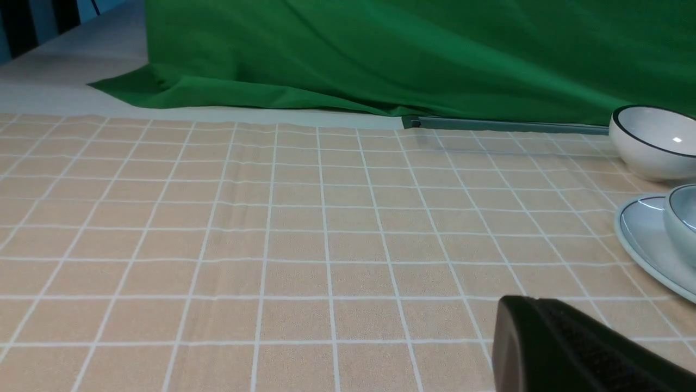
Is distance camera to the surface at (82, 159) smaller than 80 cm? yes
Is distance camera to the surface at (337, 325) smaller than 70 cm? yes
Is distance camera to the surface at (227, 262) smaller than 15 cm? no
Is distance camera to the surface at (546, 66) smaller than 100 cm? yes
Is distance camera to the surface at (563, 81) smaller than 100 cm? yes
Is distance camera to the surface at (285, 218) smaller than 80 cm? yes
